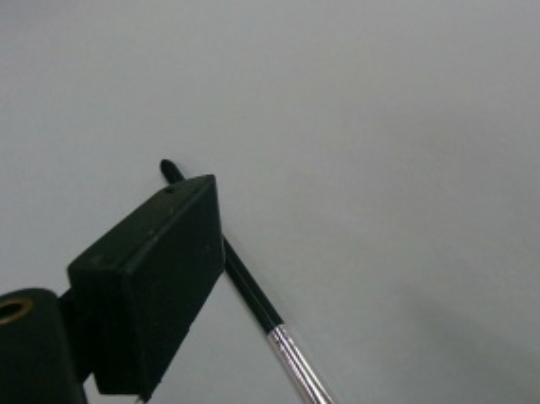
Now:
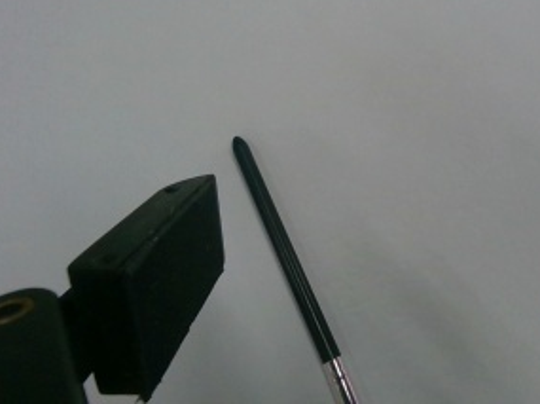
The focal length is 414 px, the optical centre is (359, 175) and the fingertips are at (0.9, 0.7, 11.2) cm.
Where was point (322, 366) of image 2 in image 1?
[265, 338]
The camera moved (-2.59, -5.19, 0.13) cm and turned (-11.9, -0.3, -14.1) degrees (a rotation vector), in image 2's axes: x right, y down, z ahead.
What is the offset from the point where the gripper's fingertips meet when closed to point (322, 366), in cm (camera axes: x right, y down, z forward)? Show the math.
Same point in image 1: (265, 338)
Lens distortion: small
Corrected for the turn = (265, 338) rotated by (11.9, 0.3, 14.1) degrees = (247, 220)
Disparity in y = 220 − 366 = -146 px
Pixels from centre = 220 − 175 = 45 px
Depth = (focal length × move down − pixels from centre × move ahead) / disparity = (414 × (-5.19) − 45 × 0.13) / (-146) = (-2148.66 − 5.85) / (-146) = -2154.51 / (-146) = 14.8 cm
Right of the camera = (x − centre x) × depth / focal length = (322 − 359) × 14.8 / 414 = -1.3 cm
Down from the camera = (y − centre y) × depth / focal length = (366 − 175) × 14.8 / 414 = 6.8 cm
From the fingertips = (right, down, depth) − fingertips = (-1.3, 6.8, 14.8) − (0.9, 0.7, 11.2) = (-2.2, 6.1, 3.6) cm
Would closing now pinch that exact spot? no
